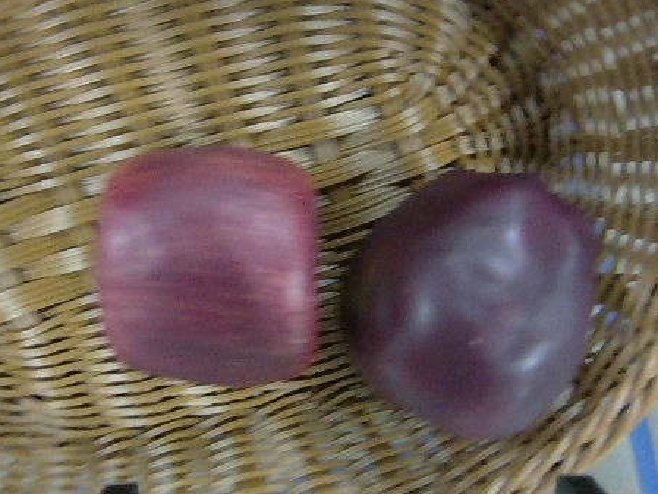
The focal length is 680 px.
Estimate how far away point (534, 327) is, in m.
0.208
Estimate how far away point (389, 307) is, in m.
0.220
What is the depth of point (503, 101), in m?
0.262
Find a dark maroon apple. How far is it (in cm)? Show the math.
Pixel: (207, 230)
Opposite edges: (206, 148), (206, 381)
Size in the image = 381 − 148 = 233 px
Real size ≈ 6.9 cm
Depth = focal length × real size ÷ size in the image = 680 × 6.9 ÷ 233 = 20.1 cm
